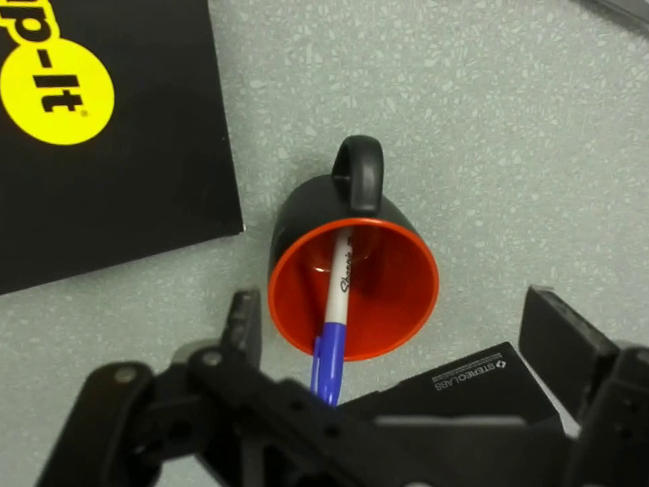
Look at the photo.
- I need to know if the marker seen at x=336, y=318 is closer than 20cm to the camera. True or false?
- False
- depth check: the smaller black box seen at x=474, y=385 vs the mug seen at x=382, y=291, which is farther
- The smaller black box
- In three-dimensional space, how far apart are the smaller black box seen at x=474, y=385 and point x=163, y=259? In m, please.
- 0.243m
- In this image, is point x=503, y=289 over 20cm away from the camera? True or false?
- True
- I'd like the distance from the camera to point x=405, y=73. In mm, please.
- 291mm
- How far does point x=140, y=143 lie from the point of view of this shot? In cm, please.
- 25.6cm
